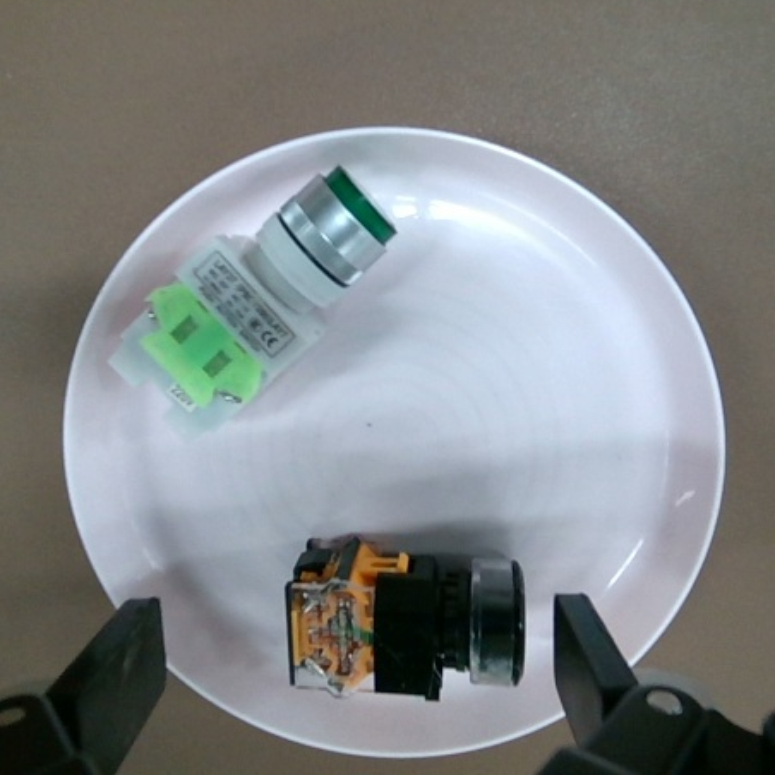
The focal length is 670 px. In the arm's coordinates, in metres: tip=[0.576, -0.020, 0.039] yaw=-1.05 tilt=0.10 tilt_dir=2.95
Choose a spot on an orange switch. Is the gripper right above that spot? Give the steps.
Orange switch: at (398, 618)
Going straight down, the gripper lands at: (375, 529)
Error right in the image ≈ 0.010 m
Error up in the image ≈ -0.014 m
Image right, in the arm's axes = (cos(yaw), sin(yaw)) = (cos(-1.05), sin(-1.05)) = (0.498, -0.867)
Image up, in the arm's axes = (-sin(yaw), cos(yaw)) = (0.867, 0.498)
Move = error right × image right + error up × image up = 0.010 × (0.498, -0.867) + (-0.014) × (0.867, 0.498) = (-0.007, -0.016) m
Target = tip + move = (0.576, -0.020) + (-0.007, -0.016) = (0.569, -0.036) m
Length of the move = √((-0.007)² + (-0.016)²) = 0.017 m
Lined up (within 0.02 m)? 0.017 < 0.02, so yes
